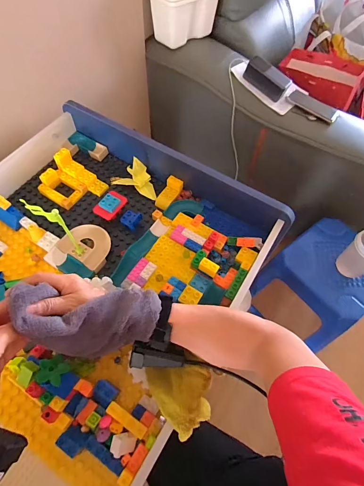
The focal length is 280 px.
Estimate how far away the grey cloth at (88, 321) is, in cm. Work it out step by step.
Edge pixels: (9, 318), (155, 326)
Actual size ≈ 18.1 cm
Apparent size = √((155 - 9)² + (326 - 318)²) = 146 px
Depth = focal length × actual size / apparent size = 280 × 18.1 / 146 = 34.7 cm
